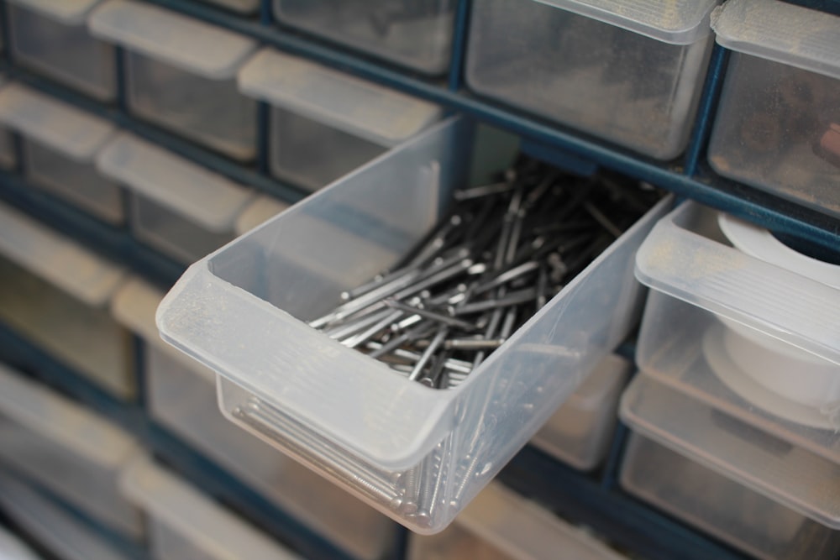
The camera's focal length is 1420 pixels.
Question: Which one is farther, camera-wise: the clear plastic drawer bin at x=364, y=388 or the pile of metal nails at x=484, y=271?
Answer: the pile of metal nails

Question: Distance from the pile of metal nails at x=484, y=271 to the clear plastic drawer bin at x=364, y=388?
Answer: about 7.4 cm

